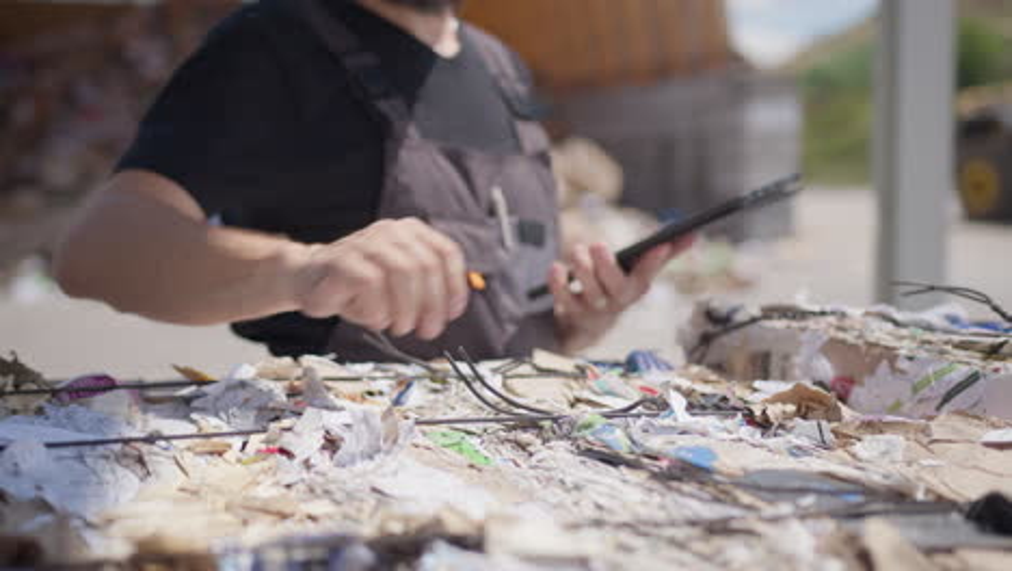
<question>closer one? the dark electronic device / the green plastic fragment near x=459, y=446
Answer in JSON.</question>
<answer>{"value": "green plastic fragment"}</answer>
